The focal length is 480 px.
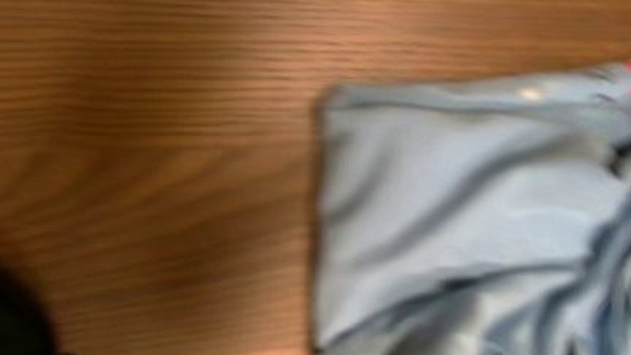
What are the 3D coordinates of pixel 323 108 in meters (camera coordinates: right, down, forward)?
(0.004, -0.035, 0.250)

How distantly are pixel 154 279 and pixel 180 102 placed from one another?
0.096m

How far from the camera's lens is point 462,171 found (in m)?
0.267

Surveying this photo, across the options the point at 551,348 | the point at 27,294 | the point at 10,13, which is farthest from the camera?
the point at 551,348

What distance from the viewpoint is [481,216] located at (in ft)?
0.898

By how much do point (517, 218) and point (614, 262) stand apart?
7.7cm

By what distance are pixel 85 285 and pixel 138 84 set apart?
11.1cm

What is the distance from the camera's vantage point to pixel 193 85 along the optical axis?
0.239 metres

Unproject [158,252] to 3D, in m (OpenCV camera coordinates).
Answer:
(-0.084, 0.040, 0.253)

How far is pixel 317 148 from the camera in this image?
25.3 centimetres

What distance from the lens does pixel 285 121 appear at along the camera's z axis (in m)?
0.248

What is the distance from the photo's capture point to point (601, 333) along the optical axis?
0.994 ft

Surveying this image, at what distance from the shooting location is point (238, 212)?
0.254m

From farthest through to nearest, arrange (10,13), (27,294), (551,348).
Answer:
1. (551,348)
2. (27,294)
3. (10,13)

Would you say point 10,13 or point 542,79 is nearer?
point 10,13

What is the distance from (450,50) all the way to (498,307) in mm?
156

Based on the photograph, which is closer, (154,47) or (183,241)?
(154,47)

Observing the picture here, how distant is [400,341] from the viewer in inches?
11.13

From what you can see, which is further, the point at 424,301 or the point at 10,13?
the point at 424,301

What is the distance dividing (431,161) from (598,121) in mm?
101

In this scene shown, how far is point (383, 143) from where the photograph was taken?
258mm

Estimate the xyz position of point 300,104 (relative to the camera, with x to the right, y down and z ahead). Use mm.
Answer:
(-8, -37, 248)

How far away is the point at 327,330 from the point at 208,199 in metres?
0.105
